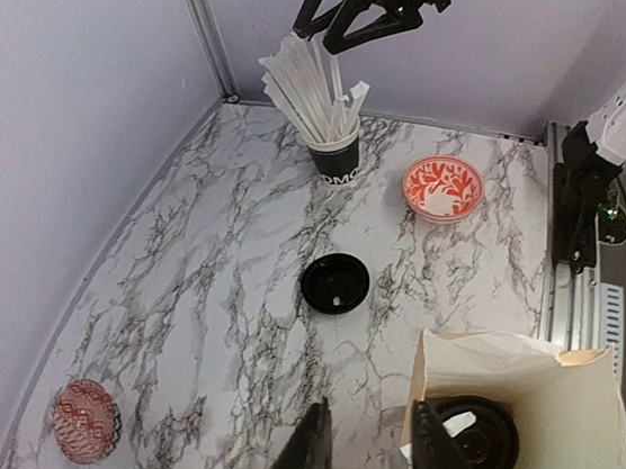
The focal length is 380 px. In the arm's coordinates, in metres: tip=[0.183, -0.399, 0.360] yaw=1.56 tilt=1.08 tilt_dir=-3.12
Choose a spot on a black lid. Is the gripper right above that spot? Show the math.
Black lid: at (336, 281)
Spot straight below the gripper: (396, 457)
Offset right in the picture: about -0.070 m
Offset up in the picture: about 0.227 m
Picture right, in the arm's axes = (cos(yaw), sin(yaw)) = (cos(1.56), sin(1.56)) = (0.011, 1.000)
Picture up, in the arm's axes = (-sin(yaw), cos(yaw)) = (-1.000, 0.011)
Move = offset right * picture right + offset up * picture up = -0.070 * (0.011, 1.000) + 0.227 * (-1.000, 0.011) = (-0.228, -0.068) m
Target = tip + move = (0.183, -0.399) + (-0.228, -0.068) = (-0.045, -0.467) m
Length of the move = sqrt((-0.228)^2 + (-0.068)^2) = 0.238 m
Lined up (within 0.02 m)? 0.238 >= 0.02, so no
